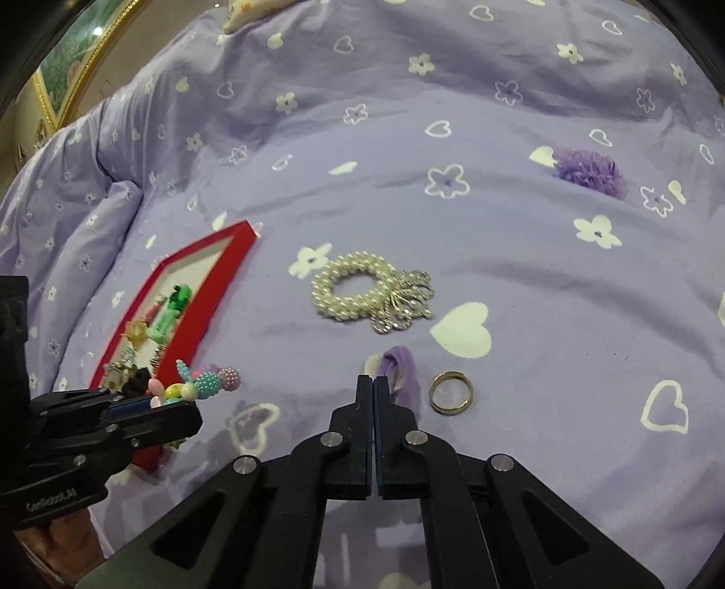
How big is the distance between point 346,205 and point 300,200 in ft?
0.26

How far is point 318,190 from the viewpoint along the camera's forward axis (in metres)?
0.31

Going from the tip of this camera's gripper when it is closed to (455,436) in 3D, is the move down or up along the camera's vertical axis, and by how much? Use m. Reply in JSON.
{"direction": "down", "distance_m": 0.024}

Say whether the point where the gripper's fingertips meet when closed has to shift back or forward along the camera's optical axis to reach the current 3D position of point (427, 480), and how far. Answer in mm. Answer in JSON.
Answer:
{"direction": "back", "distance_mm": 67}

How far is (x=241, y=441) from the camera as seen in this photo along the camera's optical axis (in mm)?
149

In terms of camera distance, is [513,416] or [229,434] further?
[229,434]

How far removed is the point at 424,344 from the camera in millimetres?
161

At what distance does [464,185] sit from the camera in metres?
0.23

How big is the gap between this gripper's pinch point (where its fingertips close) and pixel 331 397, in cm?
3.9

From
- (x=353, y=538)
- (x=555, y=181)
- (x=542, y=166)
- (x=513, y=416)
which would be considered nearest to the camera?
(x=353, y=538)

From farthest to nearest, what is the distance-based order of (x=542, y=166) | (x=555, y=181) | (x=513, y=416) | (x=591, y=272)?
(x=542, y=166), (x=555, y=181), (x=591, y=272), (x=513, y=416)

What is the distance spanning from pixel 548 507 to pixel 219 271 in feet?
0.99

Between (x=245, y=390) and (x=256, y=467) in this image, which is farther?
(x=245, y=390)

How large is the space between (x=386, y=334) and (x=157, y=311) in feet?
1.10

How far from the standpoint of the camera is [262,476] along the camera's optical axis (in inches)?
2.42

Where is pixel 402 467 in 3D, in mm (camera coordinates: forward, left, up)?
(68, -9, -43)

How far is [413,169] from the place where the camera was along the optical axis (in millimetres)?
264

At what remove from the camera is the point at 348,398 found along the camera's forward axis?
15.4 cm

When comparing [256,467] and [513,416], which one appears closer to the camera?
[256,467]

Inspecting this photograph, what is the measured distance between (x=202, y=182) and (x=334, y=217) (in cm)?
40.4

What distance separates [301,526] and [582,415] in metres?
0.13

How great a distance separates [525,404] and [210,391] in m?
0.16

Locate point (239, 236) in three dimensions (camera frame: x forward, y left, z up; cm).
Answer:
(28.5, 14.7, 8.5)

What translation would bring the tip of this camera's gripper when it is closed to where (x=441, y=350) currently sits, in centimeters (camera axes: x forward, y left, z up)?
(2.6, -4.0, 1.4)

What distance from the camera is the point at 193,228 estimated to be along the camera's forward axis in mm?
430

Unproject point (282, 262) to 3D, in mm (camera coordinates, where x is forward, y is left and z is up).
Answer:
(258, 83, 47)

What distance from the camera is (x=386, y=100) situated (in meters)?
0.35
